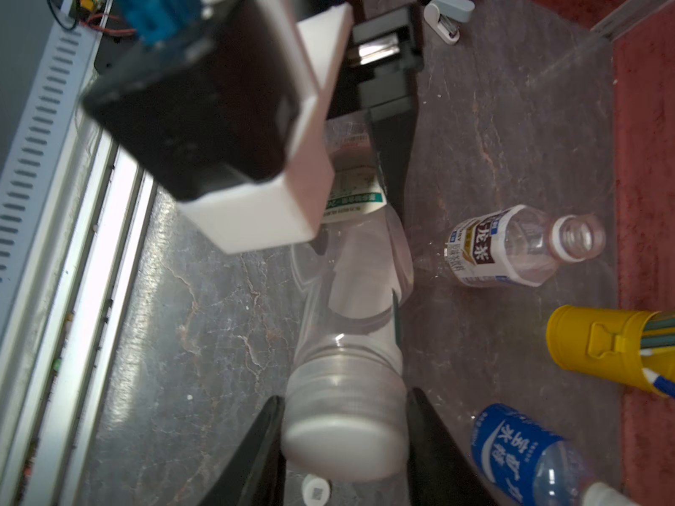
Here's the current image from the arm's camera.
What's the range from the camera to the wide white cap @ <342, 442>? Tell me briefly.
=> I'd estimate 78 mm.
